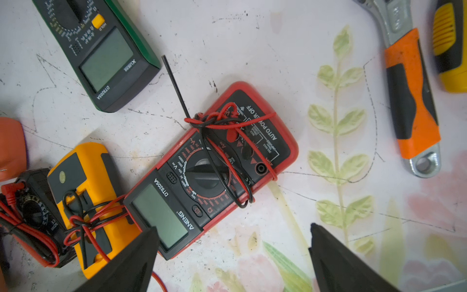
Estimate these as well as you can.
axial distance tip to the orange-and-black multimeter at 83,177 (millimeters)	83
end effector lateral offset to the orange-and-black multimeter at 83,177 (millimeters)	left 166
measured fingertip distance to the wrench at 411,97 (millimeters)	182
